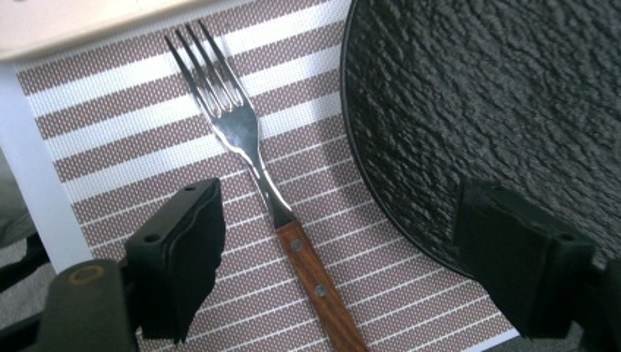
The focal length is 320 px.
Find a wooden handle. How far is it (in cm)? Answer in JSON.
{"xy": [334, 319], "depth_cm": 17.1}
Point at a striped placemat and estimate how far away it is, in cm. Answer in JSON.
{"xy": [132, 144], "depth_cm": 16.2}
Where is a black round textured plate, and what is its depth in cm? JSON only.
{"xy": [482, 78], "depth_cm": 16.6}
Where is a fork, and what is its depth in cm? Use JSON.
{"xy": [220, 97], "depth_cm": 16.3}
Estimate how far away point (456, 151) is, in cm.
16.7
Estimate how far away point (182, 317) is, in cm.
6.8
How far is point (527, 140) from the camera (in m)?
0.171
